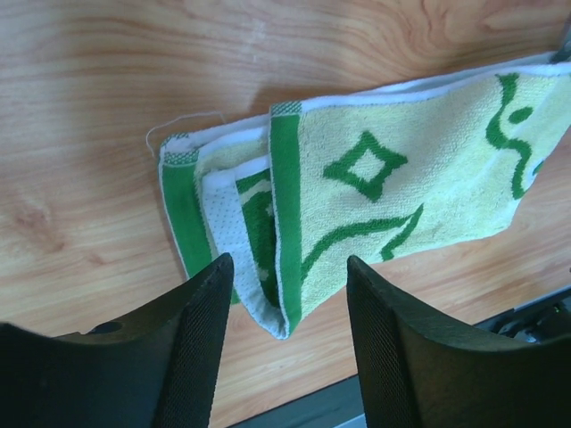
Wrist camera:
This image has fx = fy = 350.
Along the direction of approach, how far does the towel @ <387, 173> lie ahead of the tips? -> 5.4 cm
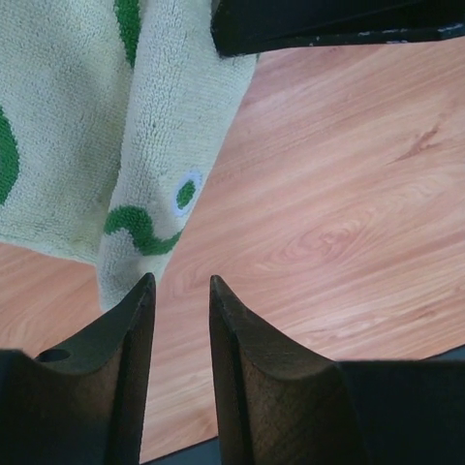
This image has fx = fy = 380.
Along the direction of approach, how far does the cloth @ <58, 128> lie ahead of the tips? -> 4.1 cm
